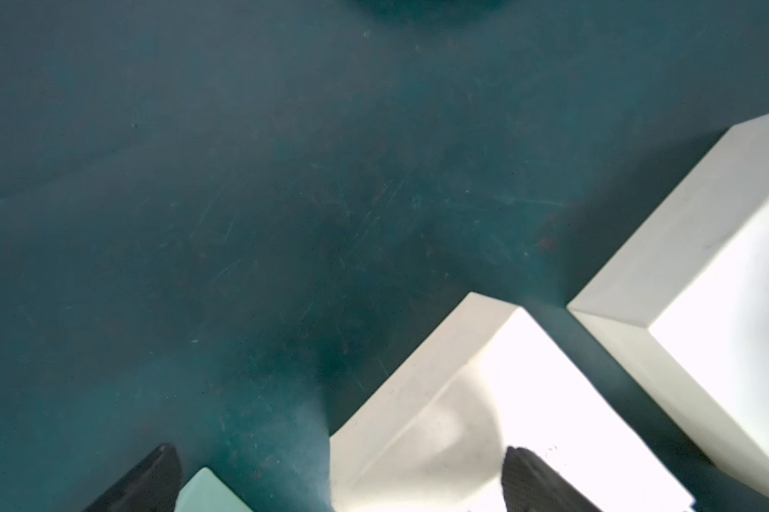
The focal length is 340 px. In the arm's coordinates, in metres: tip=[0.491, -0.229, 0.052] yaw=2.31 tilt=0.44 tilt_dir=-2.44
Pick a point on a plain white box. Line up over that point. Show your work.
Plain white box: at (704, 305)
Spot straight below the gripper: (344, 440)
Error right in the image ≈ 0.103 m
Error up in the image ≈ 0.043 m
Image right, in the arm's axes = (cos(yaw), sin(yaw)) = (cos(2.31), sin(2.31)) = (-0.674, 0.739)
Image up, in the arm's axes = (-sin(yaw), cos(yaw)) = (-0.739, -0.674)
Move = error right × image right + error up × image up = 0.103 × (-0.674, 0.739) + 0.043 × (-0.739, -0.674) = (-0.101, 0.047) m
New position = tip + move = (0.491, -0.229) + (-0.101, 0.047) = (0.390, -0.182) m
Length of the move = √((-0.101)² + 0.047²) = 0.111 m
Lined up already (within 0.02 m)? 0.111 ≥ 0.02, so no
